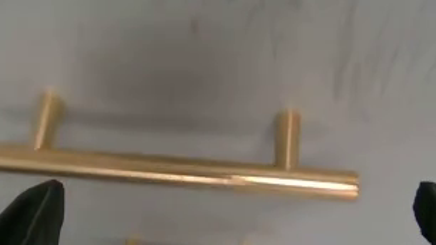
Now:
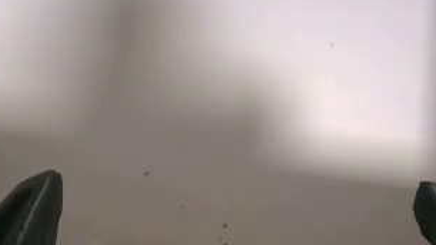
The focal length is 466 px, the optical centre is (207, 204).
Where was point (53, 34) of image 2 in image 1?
out of view
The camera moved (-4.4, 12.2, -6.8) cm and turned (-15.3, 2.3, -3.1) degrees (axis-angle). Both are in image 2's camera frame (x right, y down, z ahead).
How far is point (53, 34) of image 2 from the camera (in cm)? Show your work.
Match in image 1: out of view, so can't triangulate
Depth by eye ≈ 27.7 cm
